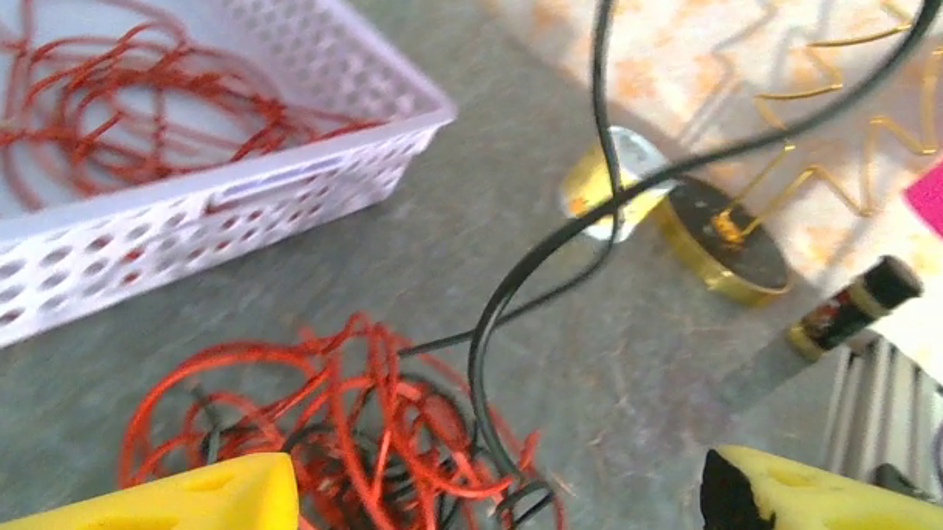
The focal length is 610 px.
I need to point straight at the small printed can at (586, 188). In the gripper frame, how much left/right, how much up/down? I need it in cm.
Right by 7.1 centimeters, down by 9.2 centimeters
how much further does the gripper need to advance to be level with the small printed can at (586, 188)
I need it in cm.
Around 39.4 centimeters
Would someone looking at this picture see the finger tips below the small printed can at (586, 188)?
Yes
